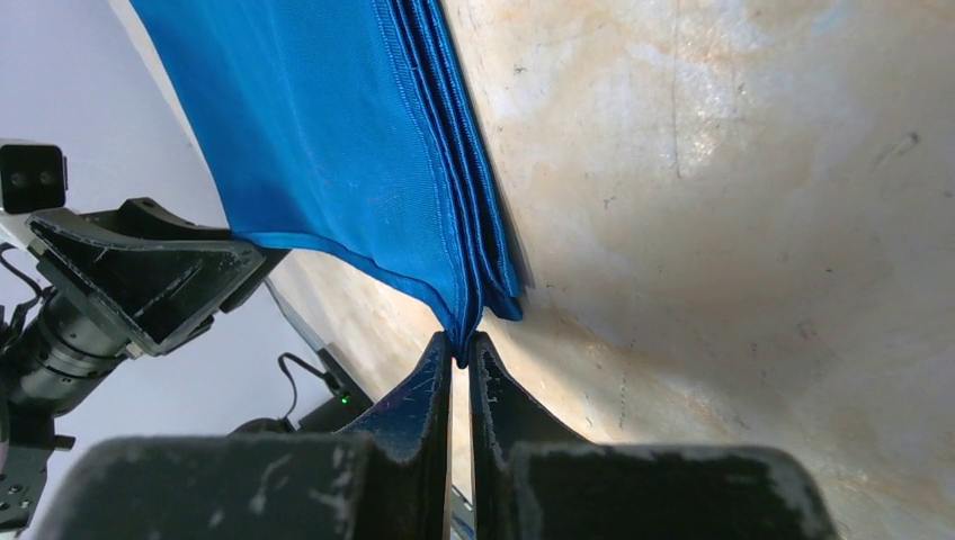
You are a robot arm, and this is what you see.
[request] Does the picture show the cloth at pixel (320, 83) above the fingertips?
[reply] yes
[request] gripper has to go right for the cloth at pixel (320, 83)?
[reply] no
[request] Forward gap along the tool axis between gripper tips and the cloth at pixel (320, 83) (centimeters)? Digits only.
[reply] 7.4
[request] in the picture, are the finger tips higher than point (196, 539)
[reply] yes
